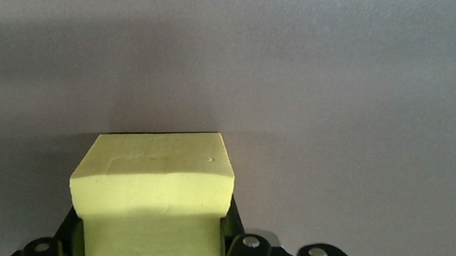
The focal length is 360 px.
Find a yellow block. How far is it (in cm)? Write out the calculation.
Location: (151, 193)
Opposite edges: (81, 217), (220, 217)
Size in the image = 220 - 81 = 139 px
Real size: about 5.1 cm
Distance from the camera = focal length * real size / size in the image = 360 * 5.1 / 139 = 13.2 cm
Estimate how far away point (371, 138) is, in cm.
18.7
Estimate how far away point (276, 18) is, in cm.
17.8
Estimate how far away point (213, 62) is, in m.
0.183
